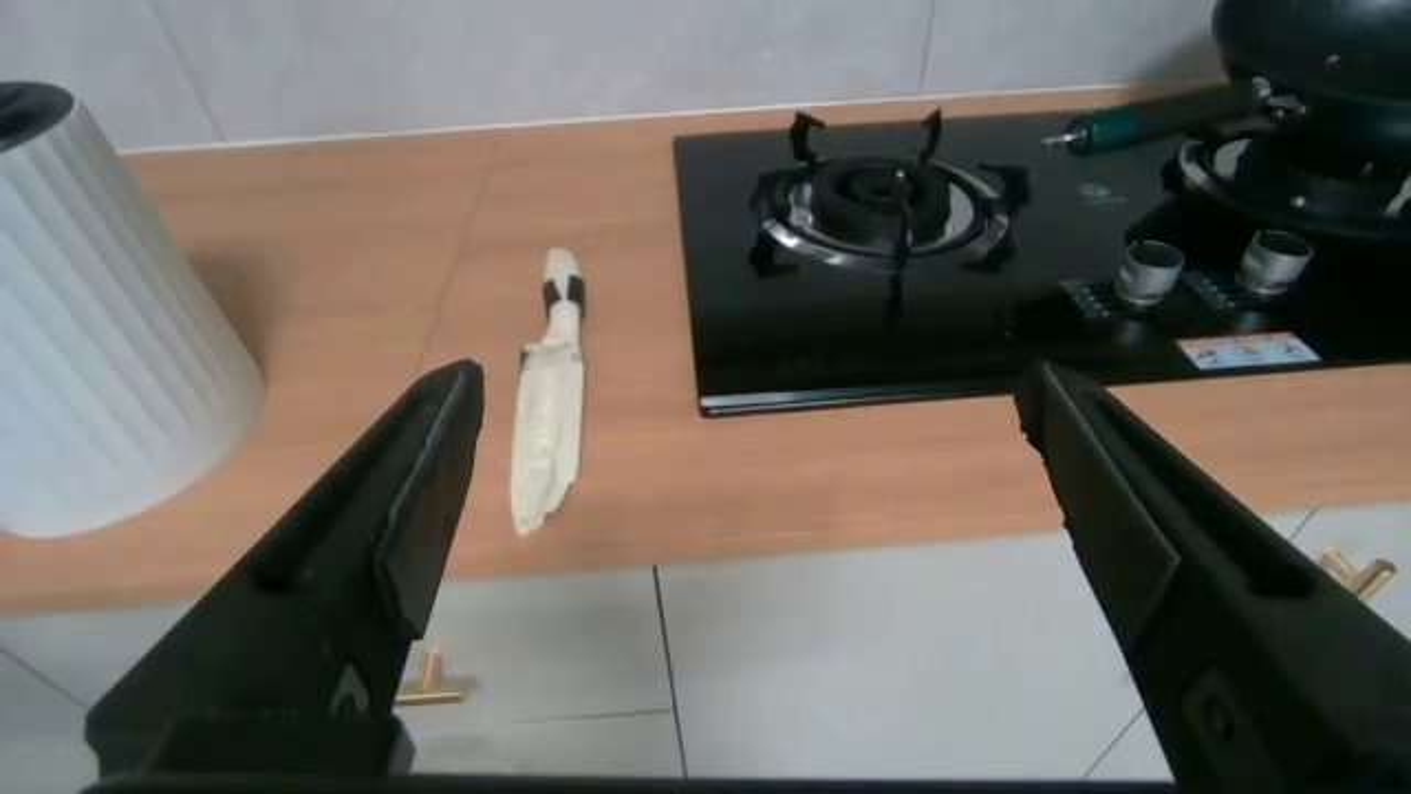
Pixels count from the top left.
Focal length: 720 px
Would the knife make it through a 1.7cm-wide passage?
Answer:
nope
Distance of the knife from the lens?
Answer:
40.9cm
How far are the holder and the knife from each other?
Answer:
22.7cm
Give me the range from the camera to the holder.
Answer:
36.2cm
